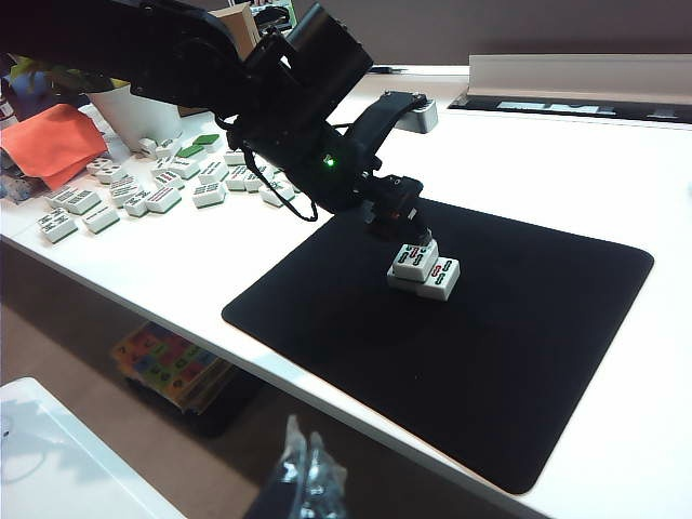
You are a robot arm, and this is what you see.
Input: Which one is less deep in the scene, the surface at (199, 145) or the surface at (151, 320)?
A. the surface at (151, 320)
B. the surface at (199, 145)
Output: A
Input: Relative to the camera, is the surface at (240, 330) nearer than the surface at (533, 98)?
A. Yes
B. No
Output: A
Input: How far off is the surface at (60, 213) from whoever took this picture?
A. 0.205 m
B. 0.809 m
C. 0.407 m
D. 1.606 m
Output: B
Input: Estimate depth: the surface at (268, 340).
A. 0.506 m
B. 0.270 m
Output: A
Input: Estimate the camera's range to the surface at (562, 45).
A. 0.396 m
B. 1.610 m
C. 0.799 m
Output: C
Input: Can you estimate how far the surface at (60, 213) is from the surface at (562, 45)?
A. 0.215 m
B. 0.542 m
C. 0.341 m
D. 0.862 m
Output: D
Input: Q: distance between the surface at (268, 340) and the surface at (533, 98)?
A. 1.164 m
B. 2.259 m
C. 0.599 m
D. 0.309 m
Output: C
